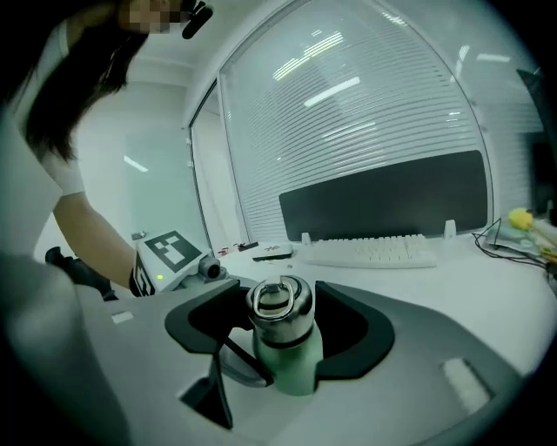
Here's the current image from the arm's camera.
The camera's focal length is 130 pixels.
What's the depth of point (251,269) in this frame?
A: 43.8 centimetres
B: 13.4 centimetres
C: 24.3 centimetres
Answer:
A
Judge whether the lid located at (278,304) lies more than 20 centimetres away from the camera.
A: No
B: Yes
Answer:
A
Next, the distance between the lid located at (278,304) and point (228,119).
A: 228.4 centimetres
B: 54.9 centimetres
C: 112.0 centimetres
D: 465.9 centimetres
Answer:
C
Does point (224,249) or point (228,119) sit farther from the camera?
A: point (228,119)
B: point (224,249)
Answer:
B
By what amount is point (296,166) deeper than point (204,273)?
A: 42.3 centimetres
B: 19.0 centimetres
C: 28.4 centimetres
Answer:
A
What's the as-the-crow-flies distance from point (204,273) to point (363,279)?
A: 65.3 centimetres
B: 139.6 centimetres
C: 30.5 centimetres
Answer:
C
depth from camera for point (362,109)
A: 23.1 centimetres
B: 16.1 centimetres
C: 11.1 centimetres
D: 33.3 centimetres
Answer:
D
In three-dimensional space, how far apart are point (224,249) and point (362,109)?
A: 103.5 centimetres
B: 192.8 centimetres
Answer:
B
